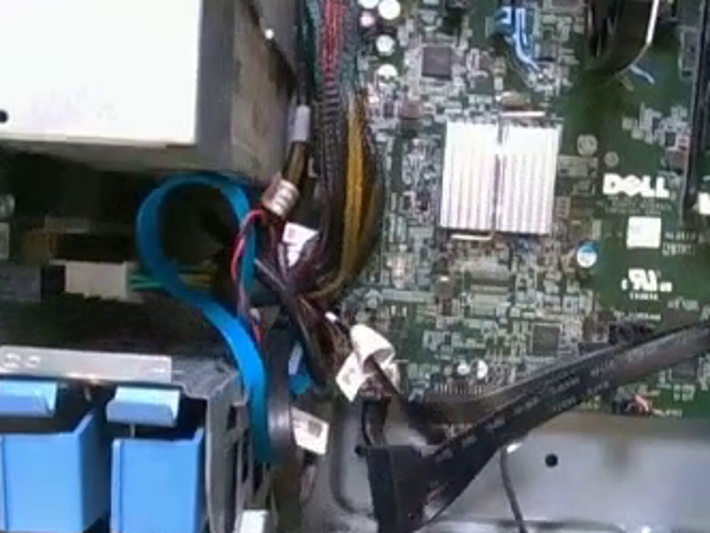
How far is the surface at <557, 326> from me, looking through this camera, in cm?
33.9 centimetres

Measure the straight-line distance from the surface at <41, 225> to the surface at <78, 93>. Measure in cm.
5.9 centimetres

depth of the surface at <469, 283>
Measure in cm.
34.0 centimetres

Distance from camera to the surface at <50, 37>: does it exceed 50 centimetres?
No

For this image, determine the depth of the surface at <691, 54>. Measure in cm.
33.2 centimetres

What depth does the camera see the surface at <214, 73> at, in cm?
21.3 centimetres

